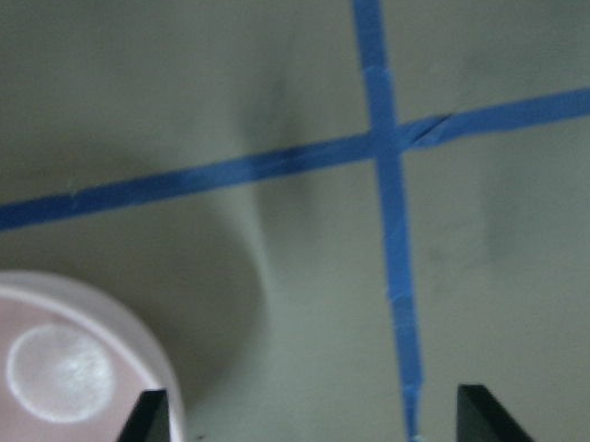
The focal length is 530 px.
What's the depth of the spot at (217, 235) in this frame?
A. 394 mm
B. 758 mm
C. 205 mm
C. 205 mm

So how far away from us is the spot at (369, 287) in this picture?
A. 213 mm
B. 304 mm
A. 213 mm

How far into the scene is the spot at (266, 138), counting from the camera?
A. 337 mm
B. 196 mm
B. 196 mm

How far back from the lens is the spot at (562, 253)?
A. 304 mm
B. 212 mm
B. 212 mm

Estimate the camera's range to the spot at (402, 270).
A. 369 mm
B. 212 mm
C. 121 mm
B. 212 mm

Estimate how far the spot at (217, 235) lies from the spot at (394, 164) in the physical scene.
A. 22 mm
B. 73 mm
C. 12 mm
D. 40 mm
B. 73 mm

Work out how far the spot at (394, 164) is from the camera's viewpoint.
A. 201 mm
B. 100 mm
C. 403 mm
D. 808 mm
A. 201 mm

